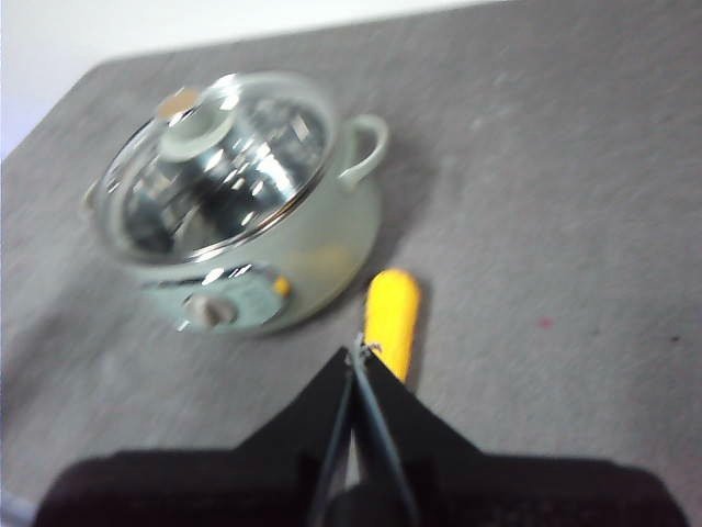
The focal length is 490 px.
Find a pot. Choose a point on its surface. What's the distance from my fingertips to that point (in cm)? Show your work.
Where the fingertips would meet: at (359, 357), depth: about 13.4 cm
Pot: at (237, 205), depth: about 54.4 cm
Forward = object depth - fingertip depth = 54.4 - 13.4 = 41.0 cm
Right of the fingertips: about -13.4 cm
Down from the fingertips: about -8.7 cm
Total distance = sqrt(forward^2 + right^2 + down^2) = sqrt(41.0^2 + (-13.4)^2 + (-8.7)^2) = 44.0 cm
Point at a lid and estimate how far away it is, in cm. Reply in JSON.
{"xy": [213, 169], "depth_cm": 53.6}
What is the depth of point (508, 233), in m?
0.459
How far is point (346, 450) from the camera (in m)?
0.113
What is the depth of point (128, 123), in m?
0.809
